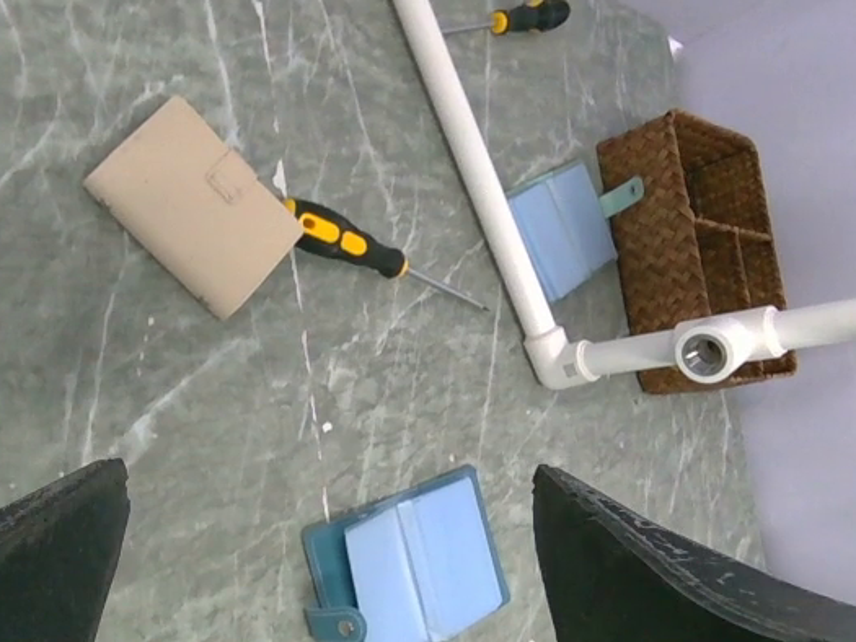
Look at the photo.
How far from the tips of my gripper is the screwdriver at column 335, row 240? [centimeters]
31.4cm
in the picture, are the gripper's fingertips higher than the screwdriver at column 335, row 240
no
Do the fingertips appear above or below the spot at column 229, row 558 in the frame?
above
